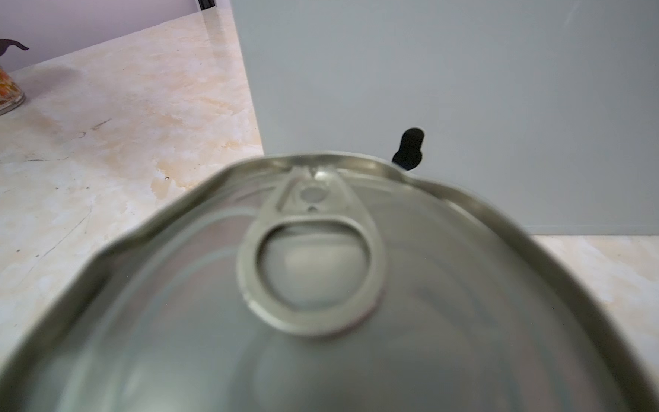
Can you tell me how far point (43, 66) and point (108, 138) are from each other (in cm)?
30.5

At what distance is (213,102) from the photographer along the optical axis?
300 mm

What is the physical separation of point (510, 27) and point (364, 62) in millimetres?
51

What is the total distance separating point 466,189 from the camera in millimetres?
143

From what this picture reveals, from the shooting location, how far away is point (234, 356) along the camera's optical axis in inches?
3.36

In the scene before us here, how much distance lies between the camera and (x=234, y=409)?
0.103 metres

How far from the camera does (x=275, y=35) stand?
0.292 ft

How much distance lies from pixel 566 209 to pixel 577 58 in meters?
0.094

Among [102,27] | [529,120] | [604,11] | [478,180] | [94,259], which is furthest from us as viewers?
[102,27]

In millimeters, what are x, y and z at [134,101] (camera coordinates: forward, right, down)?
(305, -246, -123)

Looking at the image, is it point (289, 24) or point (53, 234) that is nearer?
point (289, 24)

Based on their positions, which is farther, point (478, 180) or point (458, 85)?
point (478, 180)

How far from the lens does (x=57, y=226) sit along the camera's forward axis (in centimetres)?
18.2

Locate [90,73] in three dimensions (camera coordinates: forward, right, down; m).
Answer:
(0.364, -0.365, -0.189)

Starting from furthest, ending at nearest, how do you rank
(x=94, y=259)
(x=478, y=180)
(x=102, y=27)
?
(x=102, y=27) > (x=94, y=259) > (x=478, y=180)

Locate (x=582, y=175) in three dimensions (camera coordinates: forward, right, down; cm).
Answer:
(13.6, 13.4, -1.5)

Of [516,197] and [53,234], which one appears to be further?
[53,234]

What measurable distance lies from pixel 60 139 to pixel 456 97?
14.52 inches

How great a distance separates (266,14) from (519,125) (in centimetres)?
11.5

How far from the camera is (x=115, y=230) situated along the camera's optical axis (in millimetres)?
179

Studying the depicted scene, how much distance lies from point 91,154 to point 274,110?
0.805ft

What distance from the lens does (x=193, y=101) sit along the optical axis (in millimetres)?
303

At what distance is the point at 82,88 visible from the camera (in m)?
0.332
